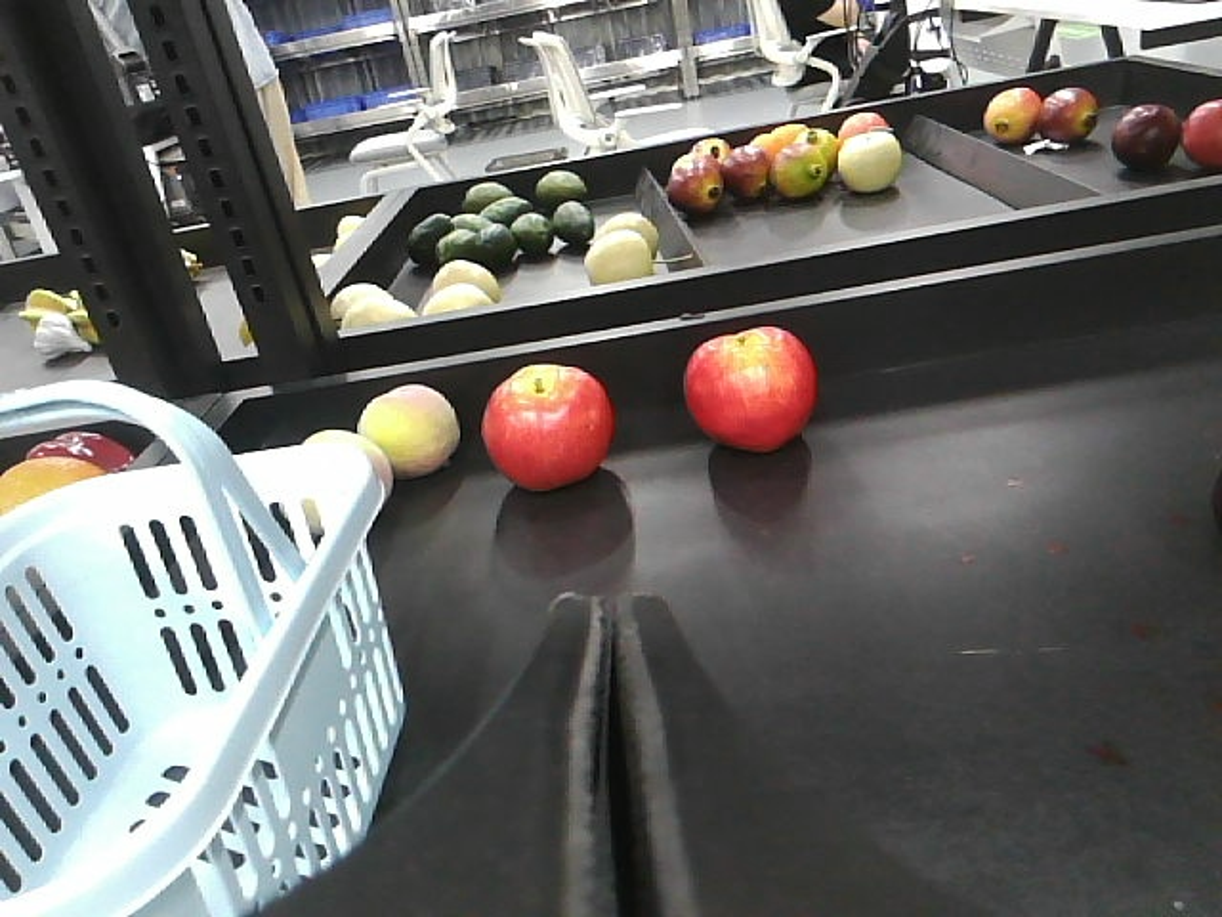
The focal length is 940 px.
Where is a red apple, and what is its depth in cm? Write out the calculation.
Pixel: (548, 419)
Opposite edges: (482, 426), (613, 426)
Size in the image = 613 - 482 = 131 px
Physical size ≈ 9.8 cm
Distance from the camera = focal length × physical size / size in the image = 940 × 9.8 / 131 = 70.3 cm
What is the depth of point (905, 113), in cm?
148.1
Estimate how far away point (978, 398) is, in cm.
72.4
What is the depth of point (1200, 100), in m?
1.27
